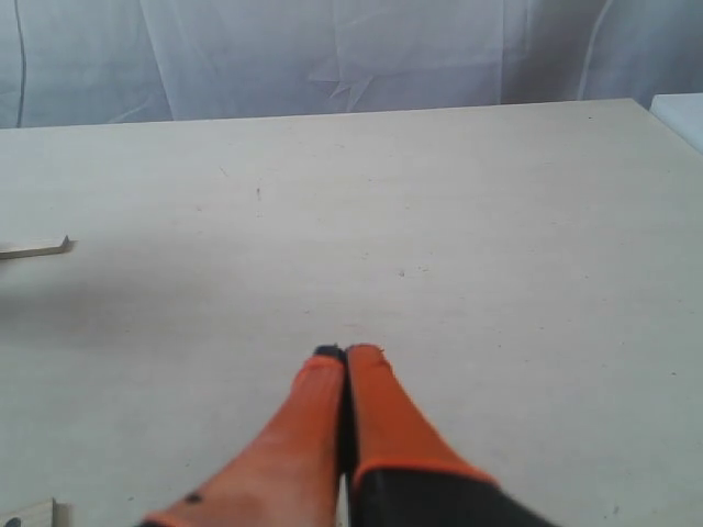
Question: How far is the surface at (194,435) from where the picture was taken? (in mm)
Answer: 309mm

Question: The surface at (170,387) further away than the surface at (346,439)? Write 1 for yes and 0 for no.
Answer: 1

Question: please estimate depth for the surface at (423,496)
(in mm)
Answer: 65mm

Question: I want to know how far the surface at (324,378) is from the camera. (in mm)
Answer: 98mm

Question: What depth does the camera see the surface at (170,295) at? (in mm)
Answer: 405mm

